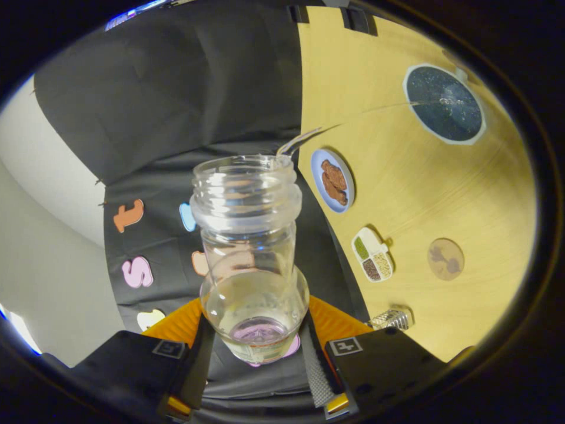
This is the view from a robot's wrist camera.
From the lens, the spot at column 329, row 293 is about 27.8 inches away.
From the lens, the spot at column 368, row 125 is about 13.1 inches away.
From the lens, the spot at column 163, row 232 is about 35.1 inches away.
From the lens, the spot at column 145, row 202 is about 39.8 inches away.
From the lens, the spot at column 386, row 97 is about 9.7 inches away.
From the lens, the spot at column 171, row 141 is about 38.6 inches away.
